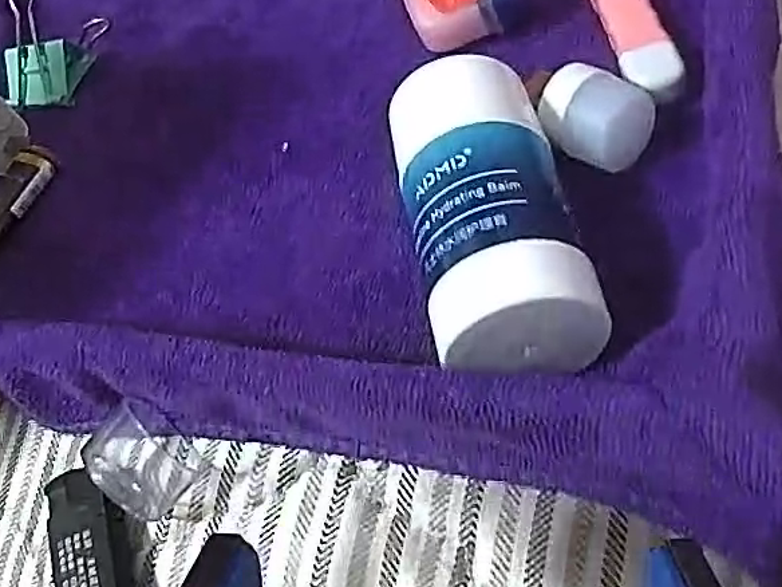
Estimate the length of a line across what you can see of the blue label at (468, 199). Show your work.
Physical size ≈ 3.3 cm
Edges: (409, 217), (555, 174)
Size in pixels = √((555 - 409)² + (217 - 174)²) = 152 px
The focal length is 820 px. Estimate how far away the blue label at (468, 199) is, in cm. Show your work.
Distance from the camera = focal length × physical size / size in pixels = 820 × 3.3 / 152 = 17.8 cm
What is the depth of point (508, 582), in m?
0.166
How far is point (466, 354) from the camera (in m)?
0.160
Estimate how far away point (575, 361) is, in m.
0.164
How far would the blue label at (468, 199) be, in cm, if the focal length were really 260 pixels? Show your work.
Distance from the camera = focal length × physical size / size in pixels = 260 × 3.3 / 152 = 5.6 cm
